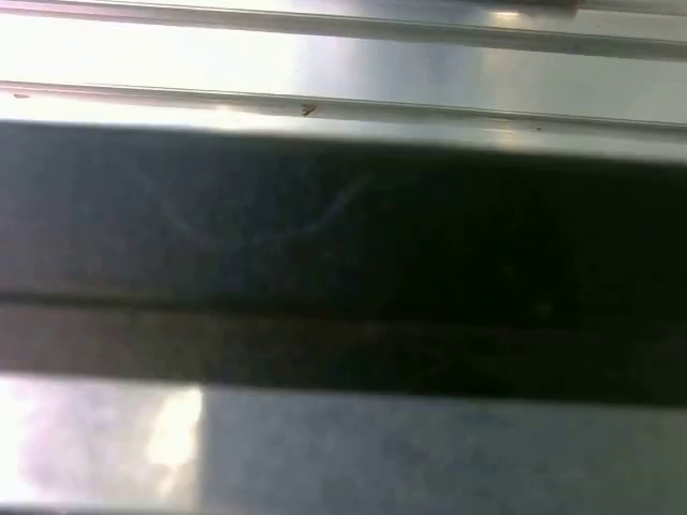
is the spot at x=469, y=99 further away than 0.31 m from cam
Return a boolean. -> False
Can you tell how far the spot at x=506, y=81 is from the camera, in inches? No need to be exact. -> Looks like 8 in.
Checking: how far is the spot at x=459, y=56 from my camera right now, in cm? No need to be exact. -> Somewhere near 20 cm.
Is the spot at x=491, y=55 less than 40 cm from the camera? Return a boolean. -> True
